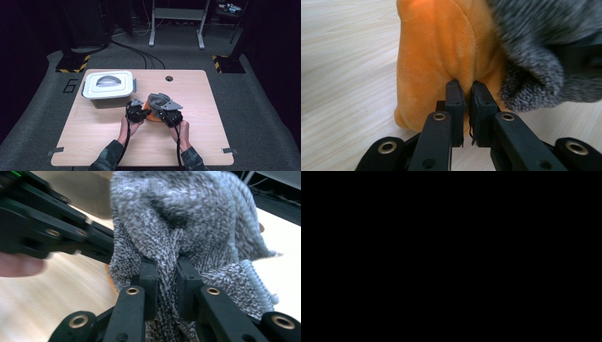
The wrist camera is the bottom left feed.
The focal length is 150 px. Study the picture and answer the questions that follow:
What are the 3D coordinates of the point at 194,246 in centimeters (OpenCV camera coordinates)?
(2.8, -0.6, 9.9)

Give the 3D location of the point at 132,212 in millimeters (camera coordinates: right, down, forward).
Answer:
(-10, -25, 89)

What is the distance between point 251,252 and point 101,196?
0.263m

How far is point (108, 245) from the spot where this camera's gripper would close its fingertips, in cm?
5.5

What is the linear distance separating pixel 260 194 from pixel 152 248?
7.498 feet

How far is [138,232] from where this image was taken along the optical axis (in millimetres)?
89

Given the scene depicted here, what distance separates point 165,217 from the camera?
0.300 ft

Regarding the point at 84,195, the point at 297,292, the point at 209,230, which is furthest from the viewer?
the point at 84,195

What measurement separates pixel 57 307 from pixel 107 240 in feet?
0.387

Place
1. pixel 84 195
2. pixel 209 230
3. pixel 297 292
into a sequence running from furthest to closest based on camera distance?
pixel 84 195 > pixel 297 292 > pixel 209 230

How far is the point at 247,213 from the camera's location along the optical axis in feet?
0.314

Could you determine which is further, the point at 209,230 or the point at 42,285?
the point at 42,285

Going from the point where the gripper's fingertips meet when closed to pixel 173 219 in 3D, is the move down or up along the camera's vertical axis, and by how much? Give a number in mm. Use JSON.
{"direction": "up", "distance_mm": 28}

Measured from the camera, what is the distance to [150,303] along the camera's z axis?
7.6 centimetres

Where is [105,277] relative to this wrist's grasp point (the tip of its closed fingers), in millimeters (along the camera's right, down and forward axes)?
(-72, 24, 107)

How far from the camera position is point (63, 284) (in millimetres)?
206

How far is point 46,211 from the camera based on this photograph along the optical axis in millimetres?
123

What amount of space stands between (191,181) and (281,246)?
33.0 centimetres

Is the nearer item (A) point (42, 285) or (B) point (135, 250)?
(B) point (135, 250)

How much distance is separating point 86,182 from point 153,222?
321mm

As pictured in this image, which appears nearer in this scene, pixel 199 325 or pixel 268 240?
pixel 199 325

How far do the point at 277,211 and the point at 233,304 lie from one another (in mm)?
2110

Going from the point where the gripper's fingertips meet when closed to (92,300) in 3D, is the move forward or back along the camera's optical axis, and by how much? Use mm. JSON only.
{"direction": "forward", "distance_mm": 86}

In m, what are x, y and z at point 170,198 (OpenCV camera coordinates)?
(0.012, -0.032, 0.087)

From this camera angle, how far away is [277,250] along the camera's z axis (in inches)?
11.96

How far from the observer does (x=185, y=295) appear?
7.6cm

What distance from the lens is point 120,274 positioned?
99 mm
